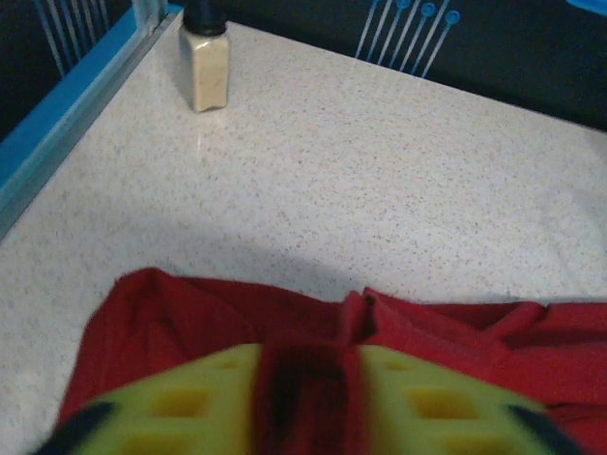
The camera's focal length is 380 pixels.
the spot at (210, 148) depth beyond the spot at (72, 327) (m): 0.13
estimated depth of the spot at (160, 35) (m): 0.50
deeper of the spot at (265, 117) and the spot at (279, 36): spot at (279, 36)
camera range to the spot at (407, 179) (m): 0.44
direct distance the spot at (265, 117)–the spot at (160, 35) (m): 0.20
